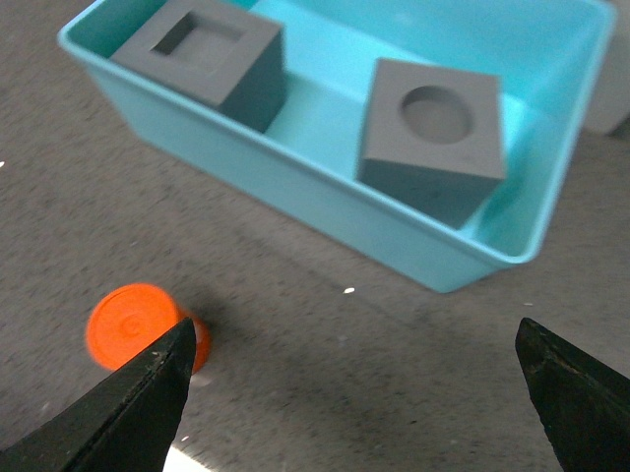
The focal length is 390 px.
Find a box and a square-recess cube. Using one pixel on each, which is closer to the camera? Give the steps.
Box: at (543, 46), depth ≈ 33.0 cm
Square-recess cube: at (213, 51), depth ≈ 29.4 cm
Compare the depths: 29.4 < 33.0
Closer: square-recess cube
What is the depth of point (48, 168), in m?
0.328
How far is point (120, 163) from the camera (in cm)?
33.2
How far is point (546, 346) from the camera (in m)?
0.088
